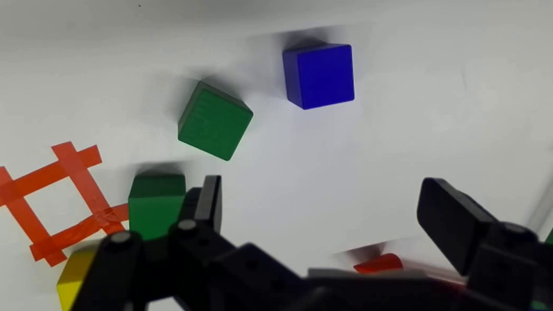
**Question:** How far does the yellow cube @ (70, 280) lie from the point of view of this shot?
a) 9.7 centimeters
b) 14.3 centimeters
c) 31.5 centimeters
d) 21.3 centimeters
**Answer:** c

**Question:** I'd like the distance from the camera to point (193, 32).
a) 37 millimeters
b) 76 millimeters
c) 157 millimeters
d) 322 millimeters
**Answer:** d

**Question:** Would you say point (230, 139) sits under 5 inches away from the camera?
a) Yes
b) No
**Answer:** b

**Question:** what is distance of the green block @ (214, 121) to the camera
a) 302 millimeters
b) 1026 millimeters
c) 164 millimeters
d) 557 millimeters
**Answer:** a

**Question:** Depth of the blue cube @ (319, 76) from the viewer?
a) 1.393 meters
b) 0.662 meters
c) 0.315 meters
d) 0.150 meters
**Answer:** c

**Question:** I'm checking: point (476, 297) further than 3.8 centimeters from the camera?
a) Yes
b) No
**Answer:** a

